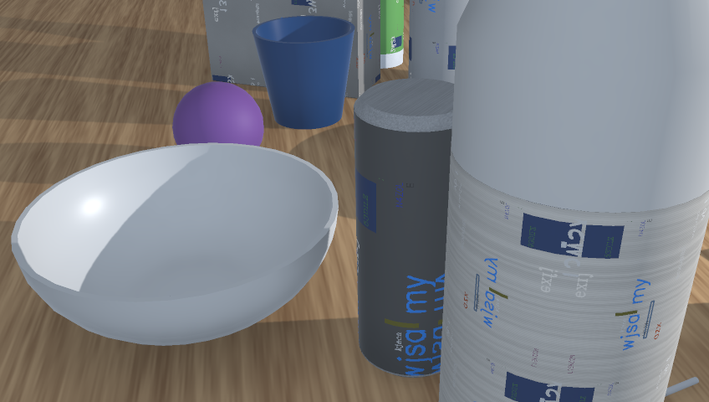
Determine whether the surface at (x=351, y=243) is positioned at a distance of less than 31 centimetres from the camera. Return a boolean.
false
What's farther from the viewpoint: the bowl near (x=177, y=240) or the cup near (x=305, y=68)?
cup
Can you estimate how far the surface at (x=368, y=72) is from the can near (x=402, y=221) in centimeters?
41.0
Measure the straight-line distance from the ball near (x=217, y=116) to the cup near (x=305, y=68). Report lengths in centimeters.
10.6
Need to know how much deeper the ball near (x=217, y=116) is than the can near (x=402, y=221). Report lengths in centimeters.
20.4
From this vantage point, how far off is the surface at (x=349, y=169) in centimeters?
54.9
